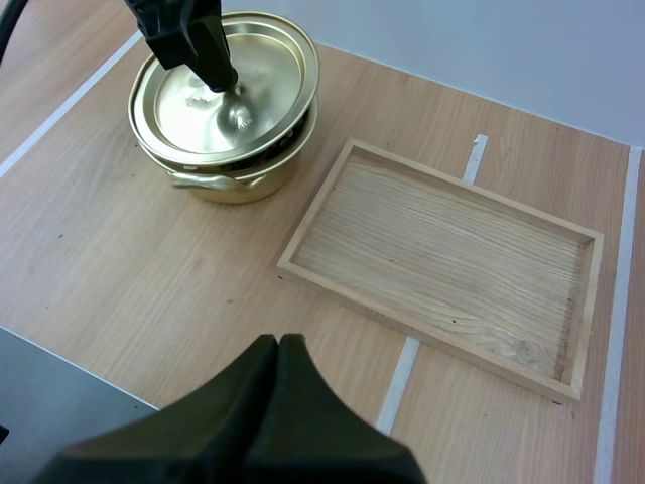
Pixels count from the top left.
**Question:** is the tray @ <443, 253> closer than 200 mm to the camera
Return a boolean.
**Answer:** false

**Question:** Need the closer of the spot at pixel <112, 219> and the pot @ <232, 179> to the camera. Use a full sentence.
**Answer:** Of the spot at pixel <112, 219> and the pot @ <232, 179>, nearest the camera position is the pot @ <232, 179>.

**Question:** Let me check the distance from the tray @ <443, 253> to the lid @ <257, 77>. Tell me briefly.
**Answer:** Straight-line distance, the tray @ <443, 253> to the lid @ <257, 77>: 233 mm.

**Question:** If you stretched a string from the pot @ <232, 179> straight to the spot at pixel <344, 147>, how long would it be? Use a full sentence.
**Answer:** The distance from the pot @ <232, 179> to the spot at pixel <344, 147> is 132 mm.

**Question:** Estimate how far the spot at pixel <292, 31> lies from the spot at pixel <112, 219> in the physical scene. Use a full sentence.
**Answer:** Measured in 3D, the distance from the spot at pixel <112, 219> to the spot at pixel <292, 31> is 247 mm.

**Question:** For my depth test, please say which of the lid @ <257, 77> and the spot at pixel <317, 124> is the farther object. Use a full sentence.
**Answer:** Measured from the camera, the farther of the lid @ <257, 77> and the spot at pixel <317, 124> is the spot at pixel <317, 124>.

**Question:** Estimate how far from the lens the spot at pixel <313, 123> is. Use a full sentence.
**Answer:** By my estimate, the spot at pixel <313, 123> is 343 mm from the camera.

